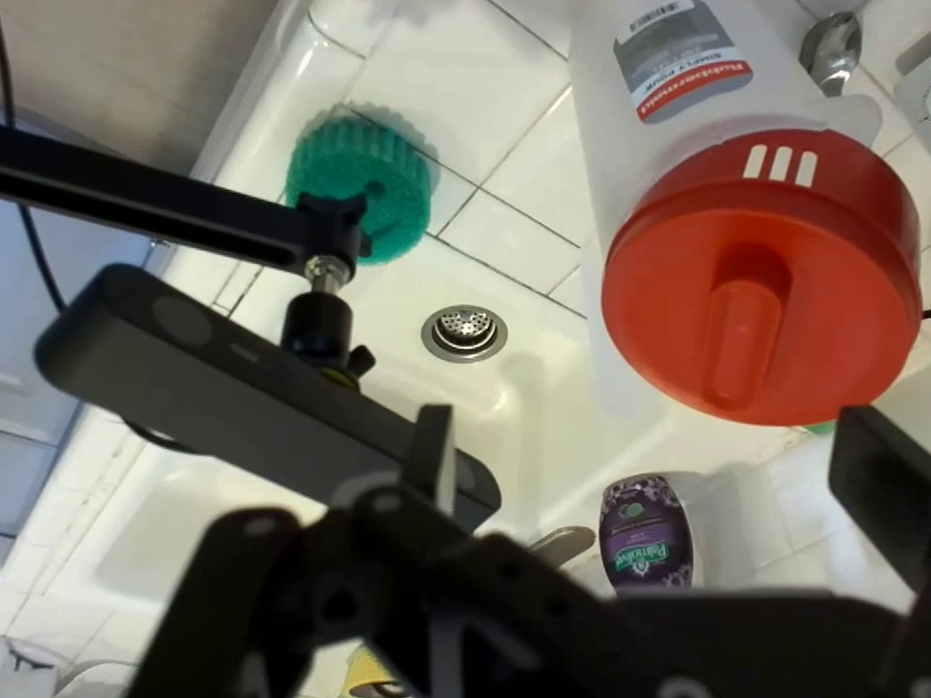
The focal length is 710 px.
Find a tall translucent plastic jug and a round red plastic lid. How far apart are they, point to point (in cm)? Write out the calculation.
Tall translucent plastic jug: pixel (666, 131), depth ≈ 29.0 cm
Round red plastic lid: pixel (763, 280), depth ≈ 25.3 cm
Offset in the image plane ≈ 7.0 cm
Depth offset = 29.0 − 25.3 = 3.7 cm
Total distance = √(offset in the image plane² + depth offset²) = √(7.0² + 3.7²) = 7.9 cm
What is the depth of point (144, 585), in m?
1.036
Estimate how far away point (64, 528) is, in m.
0.887
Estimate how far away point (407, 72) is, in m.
0.452
